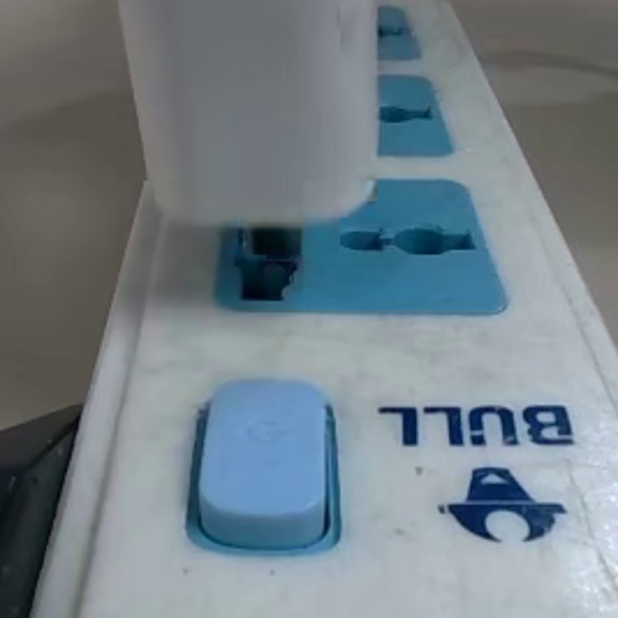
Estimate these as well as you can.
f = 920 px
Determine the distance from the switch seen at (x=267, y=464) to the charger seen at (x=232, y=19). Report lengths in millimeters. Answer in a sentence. The switch seen at (x=267, y=464) and the charger seen at (x=232, y=19) sit about 36 millimeters from each other.
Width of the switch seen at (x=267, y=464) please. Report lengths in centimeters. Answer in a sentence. To fit around the switch seen at (x=267, y=464), the fingers should spread 1 centimeter.
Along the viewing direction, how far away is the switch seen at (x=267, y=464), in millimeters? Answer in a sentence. The switch seen at (x=267, y=464) sits 79 millimeters from the camera.
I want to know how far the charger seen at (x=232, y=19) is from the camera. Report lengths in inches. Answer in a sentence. From the viewpoint of this photo, the charger seen at (x=232, y=19) is 3 inches away.
